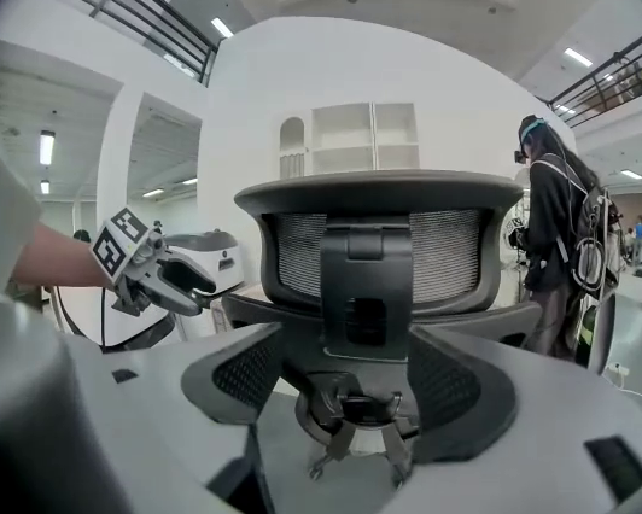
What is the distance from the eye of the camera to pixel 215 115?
1497 mm

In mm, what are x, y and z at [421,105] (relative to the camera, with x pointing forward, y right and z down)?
(943, 711, -1105)

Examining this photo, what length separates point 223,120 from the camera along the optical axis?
1.464 metres

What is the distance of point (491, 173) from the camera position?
90.7 cm

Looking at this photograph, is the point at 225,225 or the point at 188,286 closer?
the point at 188,286

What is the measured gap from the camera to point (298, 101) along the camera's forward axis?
1196 mm

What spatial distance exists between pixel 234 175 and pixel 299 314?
167.2cm

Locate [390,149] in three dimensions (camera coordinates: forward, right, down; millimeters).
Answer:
(976, 426, -680)

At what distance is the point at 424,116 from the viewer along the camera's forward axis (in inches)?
37.70

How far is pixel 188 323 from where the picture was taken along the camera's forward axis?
1.102m

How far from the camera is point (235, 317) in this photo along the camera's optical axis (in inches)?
11.04

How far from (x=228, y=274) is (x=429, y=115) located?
1.864 m

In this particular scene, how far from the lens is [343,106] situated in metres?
0.970

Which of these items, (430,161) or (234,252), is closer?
(430,161)

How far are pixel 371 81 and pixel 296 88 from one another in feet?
2.065

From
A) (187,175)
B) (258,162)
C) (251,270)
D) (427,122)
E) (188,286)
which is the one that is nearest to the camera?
(188,286)

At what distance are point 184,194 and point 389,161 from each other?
211.73 inches

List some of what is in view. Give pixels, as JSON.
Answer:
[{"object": "backrest", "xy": [380, 249]}]
